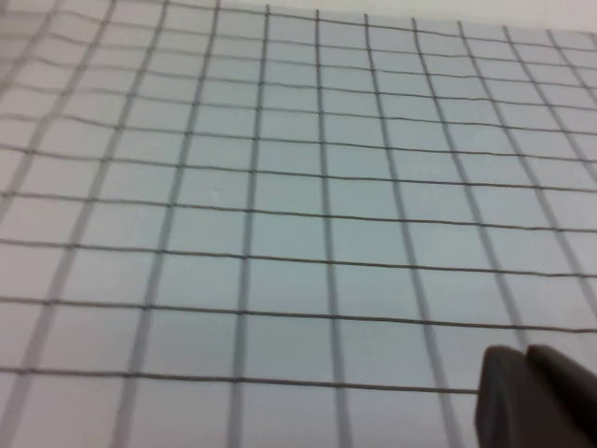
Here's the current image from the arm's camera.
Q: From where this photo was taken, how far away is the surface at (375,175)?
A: 40.4cm
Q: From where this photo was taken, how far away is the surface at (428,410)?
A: 27.5cm
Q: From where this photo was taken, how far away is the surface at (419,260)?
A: 34.7cm
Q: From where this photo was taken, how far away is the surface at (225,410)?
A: 26.6cm
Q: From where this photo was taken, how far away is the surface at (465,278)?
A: 34.1cm
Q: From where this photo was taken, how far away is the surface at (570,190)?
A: 41.4cm
